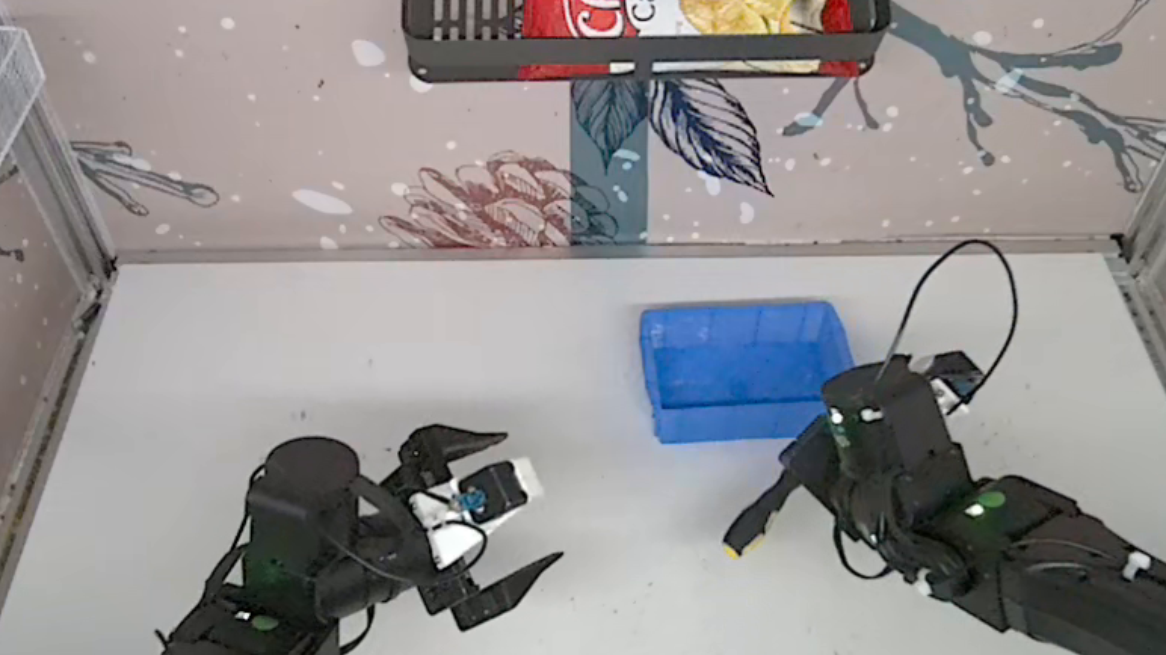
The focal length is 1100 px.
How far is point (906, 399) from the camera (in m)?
0.660
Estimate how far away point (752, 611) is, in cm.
94.6
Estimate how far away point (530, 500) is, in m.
0.699
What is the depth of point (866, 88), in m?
1.125
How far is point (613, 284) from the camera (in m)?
1.258
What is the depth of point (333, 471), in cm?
66.9
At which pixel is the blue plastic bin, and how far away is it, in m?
(716, 375), 1.110 m
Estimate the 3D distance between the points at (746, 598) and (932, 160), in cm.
54.3
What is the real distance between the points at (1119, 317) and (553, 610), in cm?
70.1
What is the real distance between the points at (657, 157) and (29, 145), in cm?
65.5
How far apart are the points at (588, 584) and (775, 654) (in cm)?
17.2
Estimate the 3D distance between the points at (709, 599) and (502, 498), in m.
0.357
